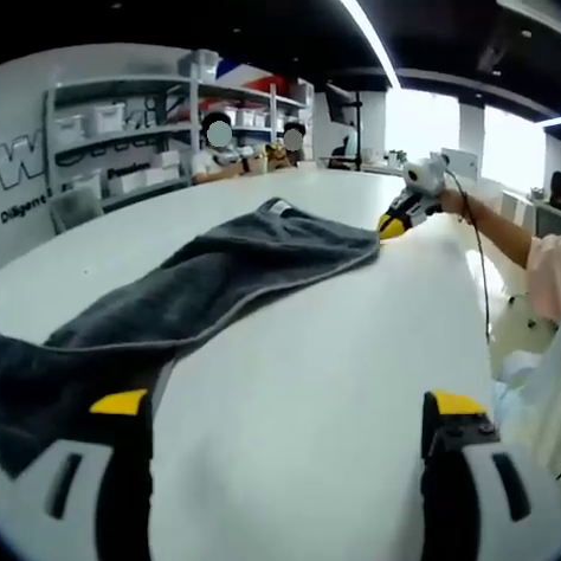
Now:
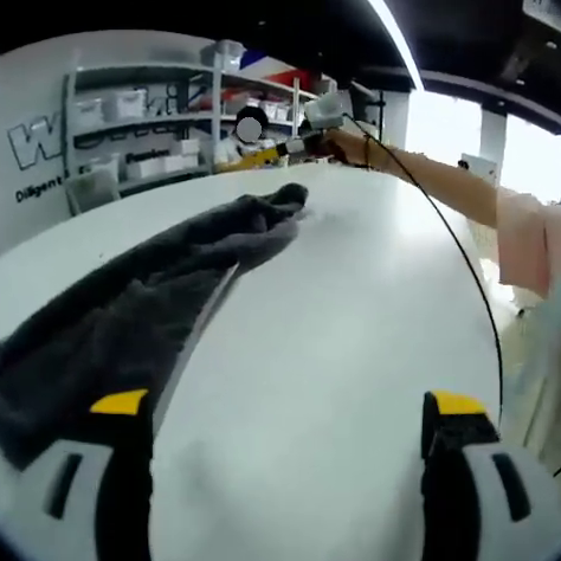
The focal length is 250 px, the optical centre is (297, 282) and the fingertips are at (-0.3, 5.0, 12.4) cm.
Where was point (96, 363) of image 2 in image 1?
[94, 373]
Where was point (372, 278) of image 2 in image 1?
[369, 283]
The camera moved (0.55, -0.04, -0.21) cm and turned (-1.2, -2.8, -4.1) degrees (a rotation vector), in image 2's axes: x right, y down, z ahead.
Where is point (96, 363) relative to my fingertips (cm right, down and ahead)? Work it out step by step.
In image 1: (94, 373)
Lens distortion: too large to triangulate
Depth by eye ≈ 15.8 cm
Right of the camera ≈ -17.9 cm
Down from the camera ≈ 7.2 cm
Offset = (right, down, depth) − fingertips = (-17.9, 7.2, 15.8) − (-0.3, 5.0, 12.4) = (-17.6, 2.2, 3.4) cm
Between the fingers? no
